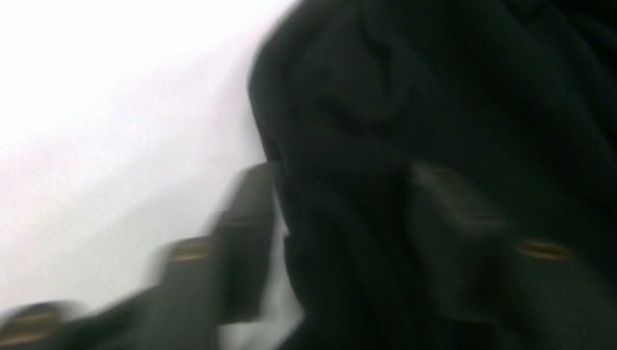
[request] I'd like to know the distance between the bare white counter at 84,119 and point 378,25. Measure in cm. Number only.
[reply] 13.8
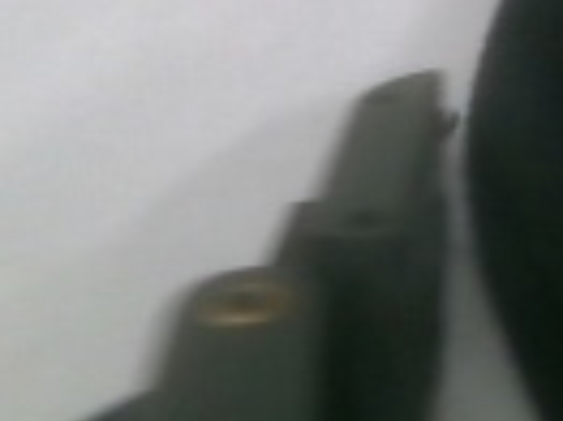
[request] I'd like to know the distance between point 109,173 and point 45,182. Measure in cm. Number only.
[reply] 0.8
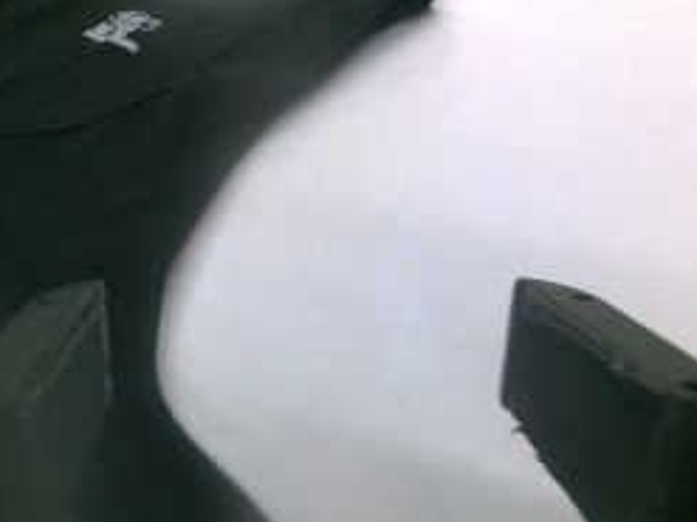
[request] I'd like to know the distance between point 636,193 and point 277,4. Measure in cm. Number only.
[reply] 14.3
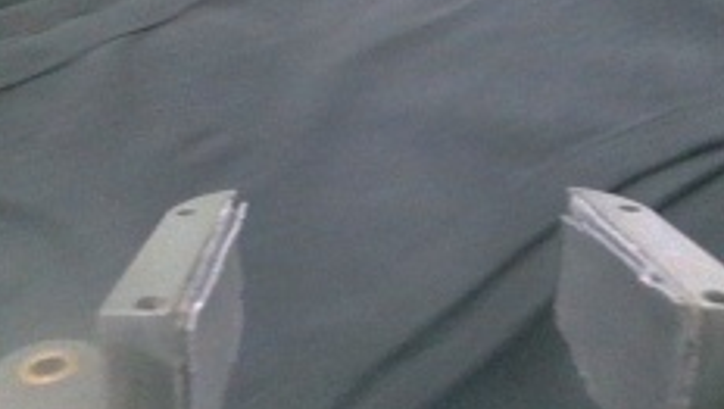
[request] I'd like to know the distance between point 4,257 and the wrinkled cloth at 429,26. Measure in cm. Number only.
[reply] 16.2
